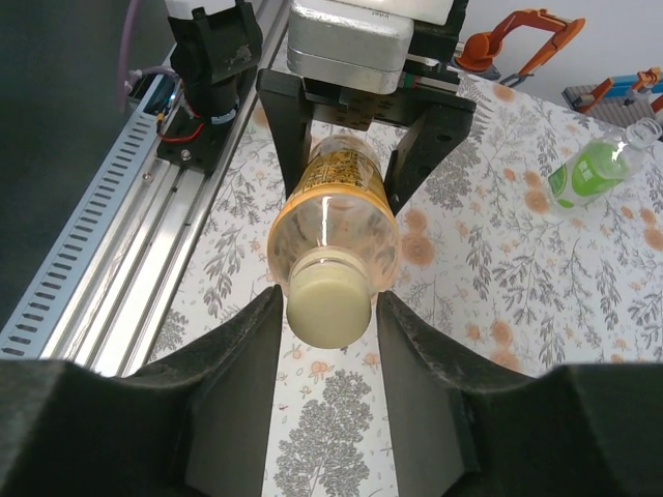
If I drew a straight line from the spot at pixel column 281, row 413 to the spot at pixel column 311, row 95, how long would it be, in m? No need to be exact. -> 0.30 m
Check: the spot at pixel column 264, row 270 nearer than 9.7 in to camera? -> No
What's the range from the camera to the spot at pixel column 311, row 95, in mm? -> 221 mm
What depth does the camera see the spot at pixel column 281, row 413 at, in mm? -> 397 mm
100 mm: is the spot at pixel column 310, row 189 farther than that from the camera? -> Yes
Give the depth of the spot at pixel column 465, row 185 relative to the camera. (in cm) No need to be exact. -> 58 cm
